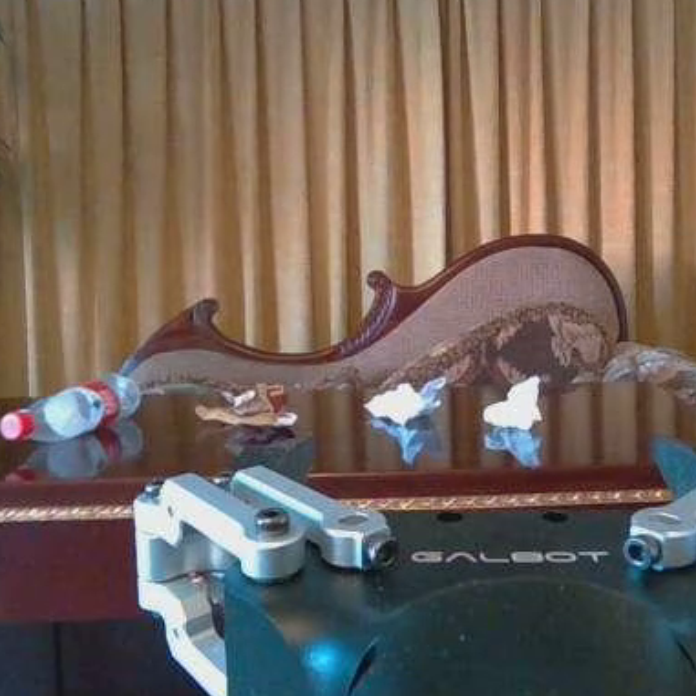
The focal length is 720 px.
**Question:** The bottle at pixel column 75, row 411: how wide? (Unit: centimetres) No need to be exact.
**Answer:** 6 centimeters

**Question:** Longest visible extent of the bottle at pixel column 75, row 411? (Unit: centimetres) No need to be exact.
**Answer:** 12 centimeters

